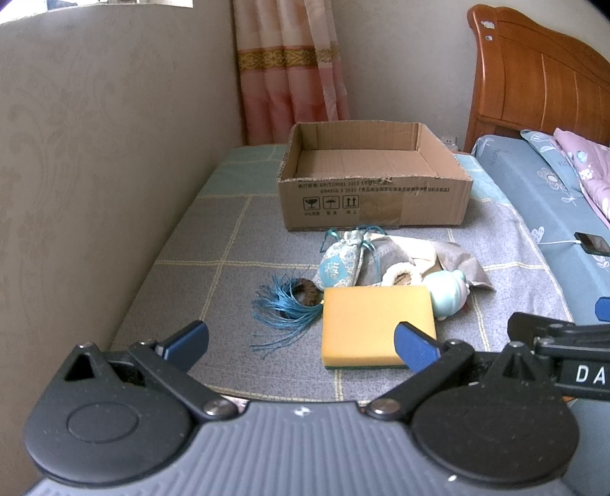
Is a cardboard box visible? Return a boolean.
True
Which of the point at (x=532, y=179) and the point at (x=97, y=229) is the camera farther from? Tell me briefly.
The farther one is the point at (x=532, y=179).
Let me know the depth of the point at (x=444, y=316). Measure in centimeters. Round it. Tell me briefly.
Roughly 25 centimeters from the viewpoint.
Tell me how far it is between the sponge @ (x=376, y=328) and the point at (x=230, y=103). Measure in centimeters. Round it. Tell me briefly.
roughly 72 centimeters
